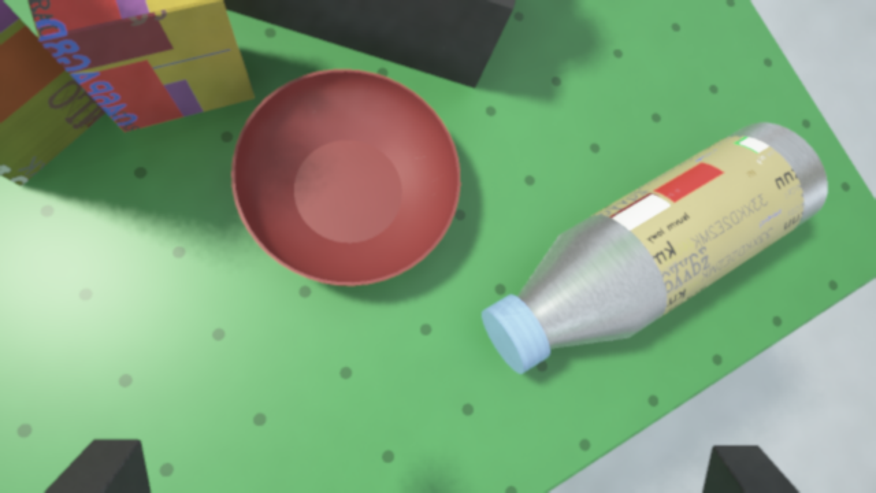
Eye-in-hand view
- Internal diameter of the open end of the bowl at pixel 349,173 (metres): 0.092 m
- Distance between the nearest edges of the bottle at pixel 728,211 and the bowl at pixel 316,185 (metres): 0.033 m
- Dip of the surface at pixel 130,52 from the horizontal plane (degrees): 90°
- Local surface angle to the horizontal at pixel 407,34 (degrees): 90°
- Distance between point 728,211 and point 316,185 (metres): 0.177 m
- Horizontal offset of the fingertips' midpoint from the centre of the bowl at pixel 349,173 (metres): 0.100 m
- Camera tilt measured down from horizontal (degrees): 75°
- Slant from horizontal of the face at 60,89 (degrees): 90°
